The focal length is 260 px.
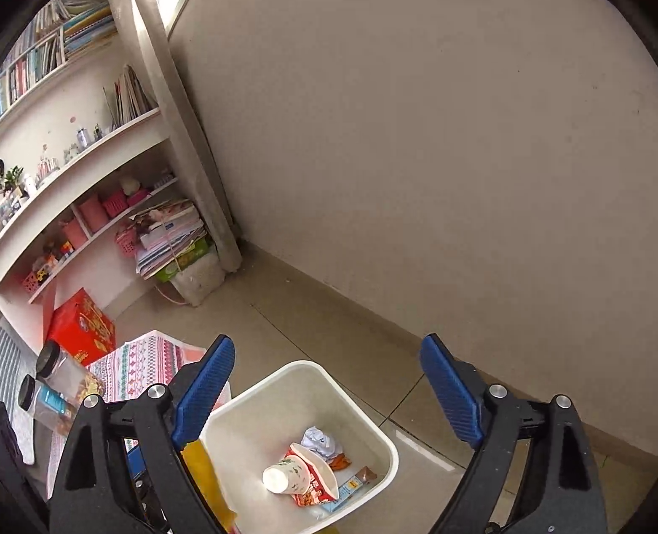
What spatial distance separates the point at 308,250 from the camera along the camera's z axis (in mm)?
715

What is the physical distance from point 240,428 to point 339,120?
526mm

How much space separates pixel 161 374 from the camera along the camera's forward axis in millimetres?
399

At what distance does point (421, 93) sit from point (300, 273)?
656mm

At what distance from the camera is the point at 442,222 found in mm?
353

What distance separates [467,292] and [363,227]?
229 mm

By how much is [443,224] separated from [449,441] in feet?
1.419

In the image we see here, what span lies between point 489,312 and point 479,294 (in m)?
0.039

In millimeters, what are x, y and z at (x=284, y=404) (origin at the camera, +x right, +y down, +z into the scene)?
(-72, 225, 377)

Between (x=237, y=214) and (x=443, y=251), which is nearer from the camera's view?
(x=443, y=251)

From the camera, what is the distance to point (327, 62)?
0.311 metres

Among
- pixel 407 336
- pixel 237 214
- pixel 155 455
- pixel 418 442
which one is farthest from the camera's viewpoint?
pixel 237 214

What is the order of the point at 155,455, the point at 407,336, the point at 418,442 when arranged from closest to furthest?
the point at 155,455, the point at 418,442, the point at 407,336

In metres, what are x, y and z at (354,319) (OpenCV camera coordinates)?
(0.073, 0.149, 0.724)

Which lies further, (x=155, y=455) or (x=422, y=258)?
(x=422, y=258)

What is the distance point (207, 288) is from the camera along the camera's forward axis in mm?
951

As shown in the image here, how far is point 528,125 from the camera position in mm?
184

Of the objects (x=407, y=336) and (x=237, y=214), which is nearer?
(x=407, y=336)

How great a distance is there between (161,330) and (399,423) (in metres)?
0.942

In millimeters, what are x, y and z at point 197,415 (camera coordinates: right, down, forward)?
(-46, 52, 71)

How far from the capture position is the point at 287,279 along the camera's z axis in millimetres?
932

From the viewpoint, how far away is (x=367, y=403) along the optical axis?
52.5 cm

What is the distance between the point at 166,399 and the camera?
65 mm
